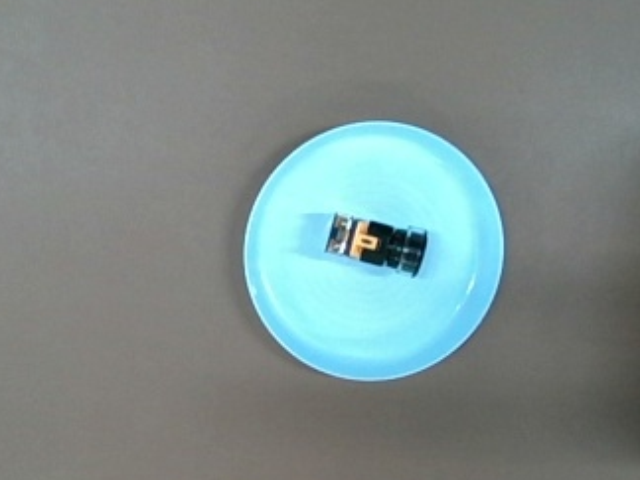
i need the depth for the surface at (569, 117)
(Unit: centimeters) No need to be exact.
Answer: 59
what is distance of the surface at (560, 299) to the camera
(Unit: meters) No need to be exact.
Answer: 0.59
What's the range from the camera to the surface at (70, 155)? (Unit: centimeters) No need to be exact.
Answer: 55
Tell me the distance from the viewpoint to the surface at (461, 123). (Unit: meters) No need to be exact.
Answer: 0.58
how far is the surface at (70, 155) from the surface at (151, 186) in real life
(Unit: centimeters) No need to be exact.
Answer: 6
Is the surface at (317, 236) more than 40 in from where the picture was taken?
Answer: No.
